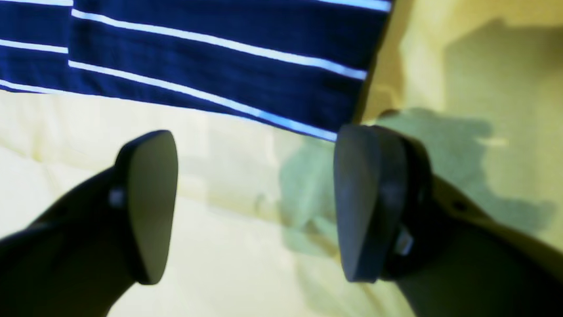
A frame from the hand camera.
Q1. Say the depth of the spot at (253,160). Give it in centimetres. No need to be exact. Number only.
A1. 20

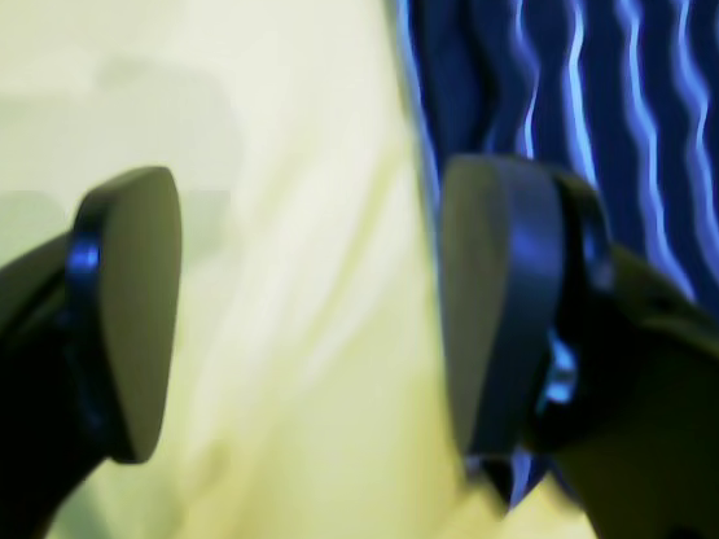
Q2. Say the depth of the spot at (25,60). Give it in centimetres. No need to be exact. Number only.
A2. 16

